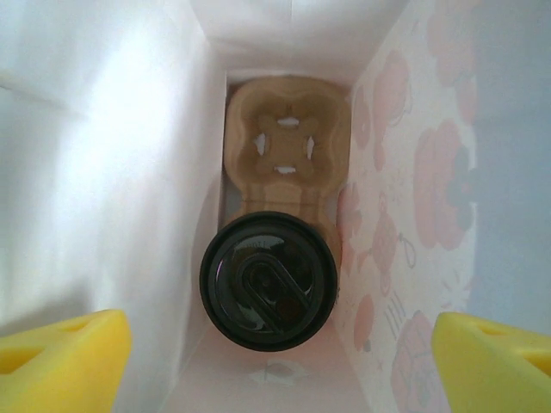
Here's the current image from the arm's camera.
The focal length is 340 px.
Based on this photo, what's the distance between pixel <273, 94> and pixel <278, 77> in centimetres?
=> 1.4 centimeters
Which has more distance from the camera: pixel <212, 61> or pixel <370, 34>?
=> pixel <212, 61>
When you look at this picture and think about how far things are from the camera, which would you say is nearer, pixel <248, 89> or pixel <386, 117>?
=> pixel <386, 117>
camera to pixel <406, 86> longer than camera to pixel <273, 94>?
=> no
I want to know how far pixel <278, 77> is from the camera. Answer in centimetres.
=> 27.6 centimeters
